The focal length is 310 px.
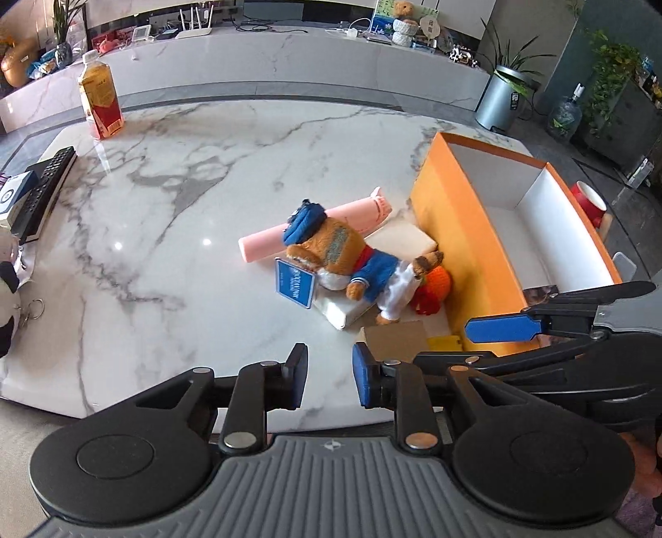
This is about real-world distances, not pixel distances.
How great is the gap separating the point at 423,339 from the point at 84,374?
33.9cm

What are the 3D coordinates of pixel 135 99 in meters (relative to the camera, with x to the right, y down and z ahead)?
(-1.134, -1.023, 1.295)

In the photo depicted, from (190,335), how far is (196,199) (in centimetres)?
19.3

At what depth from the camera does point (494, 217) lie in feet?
1.472

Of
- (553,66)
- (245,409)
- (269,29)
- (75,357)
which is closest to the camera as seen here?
(245,409)

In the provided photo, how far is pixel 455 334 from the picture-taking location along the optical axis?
12.42 inches

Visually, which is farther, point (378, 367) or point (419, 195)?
point (419, 195)

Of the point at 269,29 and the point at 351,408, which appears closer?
the point at 351,408

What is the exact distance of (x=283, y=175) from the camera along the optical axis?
42.3 centimetres

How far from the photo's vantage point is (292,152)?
17.99 inches

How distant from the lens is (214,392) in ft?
0.289

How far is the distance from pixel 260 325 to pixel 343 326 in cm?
8.1

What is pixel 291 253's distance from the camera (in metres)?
0.252

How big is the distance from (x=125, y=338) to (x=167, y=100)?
1.606 metres

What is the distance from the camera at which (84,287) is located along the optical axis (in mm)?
279

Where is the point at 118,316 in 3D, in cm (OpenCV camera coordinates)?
(-22.8, 4.3, 27.2)

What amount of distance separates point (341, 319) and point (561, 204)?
0.376 m

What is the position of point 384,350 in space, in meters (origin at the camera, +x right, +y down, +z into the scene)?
(0.044, 0.061, 0.250)

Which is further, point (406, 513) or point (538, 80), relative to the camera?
point (538, 80)

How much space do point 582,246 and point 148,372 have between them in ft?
1.809

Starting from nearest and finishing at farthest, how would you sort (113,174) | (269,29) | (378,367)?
(378,367) < (113,174) < (269,29)

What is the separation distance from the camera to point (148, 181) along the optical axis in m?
0.384

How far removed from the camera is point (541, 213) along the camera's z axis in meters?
0.407
